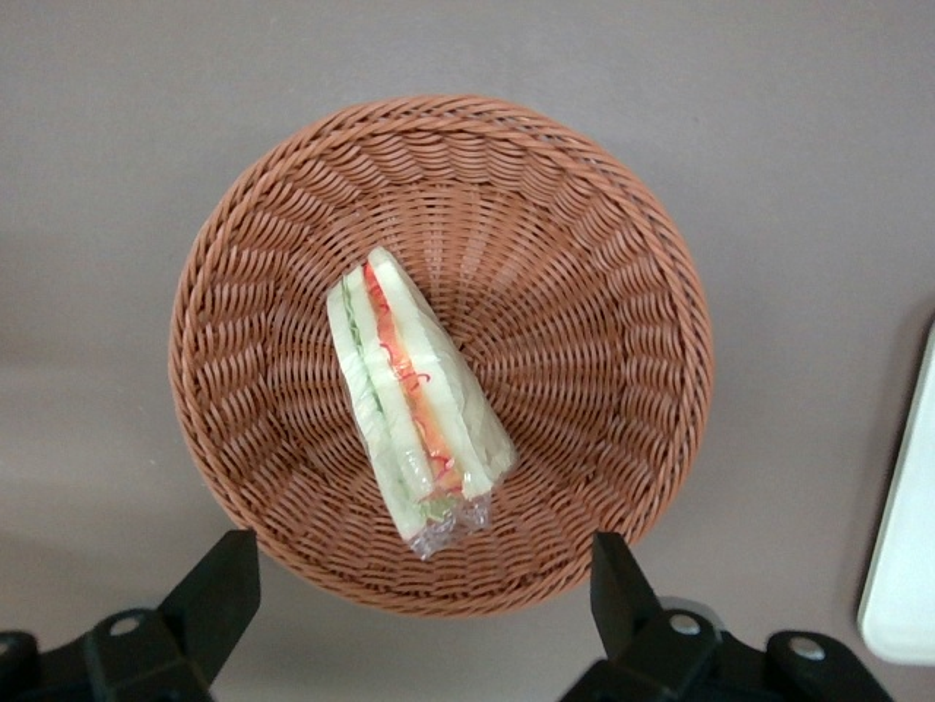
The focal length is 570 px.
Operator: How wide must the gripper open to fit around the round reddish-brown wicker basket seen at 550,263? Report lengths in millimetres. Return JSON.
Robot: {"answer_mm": 288}
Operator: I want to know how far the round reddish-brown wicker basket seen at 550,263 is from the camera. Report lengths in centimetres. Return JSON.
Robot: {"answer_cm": 32.9}
